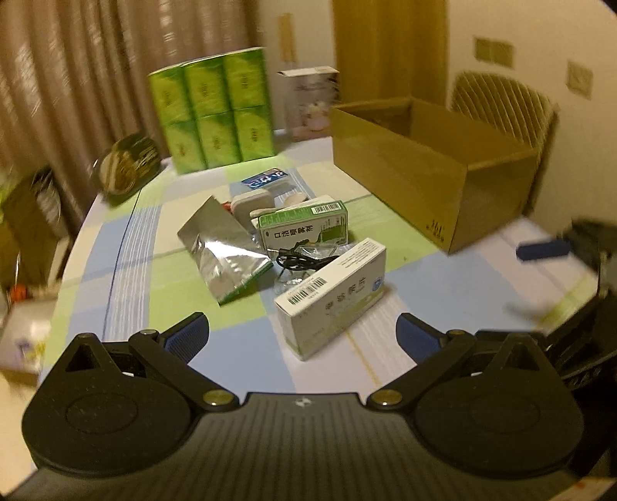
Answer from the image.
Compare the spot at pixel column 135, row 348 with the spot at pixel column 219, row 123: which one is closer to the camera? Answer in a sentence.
The spot at pixel column 135, row 348 is the nearer one.
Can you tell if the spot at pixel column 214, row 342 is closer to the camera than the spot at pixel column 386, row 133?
Yes
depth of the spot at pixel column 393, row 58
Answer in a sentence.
It's about 30.8 inches away.
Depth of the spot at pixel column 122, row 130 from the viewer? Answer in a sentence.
The depth is 47.9 inches.
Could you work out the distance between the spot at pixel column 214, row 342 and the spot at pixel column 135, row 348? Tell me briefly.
roughly 9.0 inches
